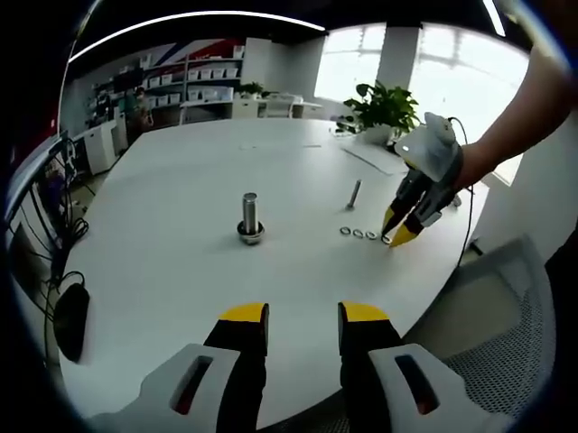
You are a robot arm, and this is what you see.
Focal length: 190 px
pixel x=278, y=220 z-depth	30 centimeters.
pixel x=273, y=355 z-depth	14 centimeters.
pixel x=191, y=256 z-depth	22 centimeters.
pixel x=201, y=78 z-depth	322 centimeters.
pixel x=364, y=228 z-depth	32 centimeters.
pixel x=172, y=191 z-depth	32 centimeters.
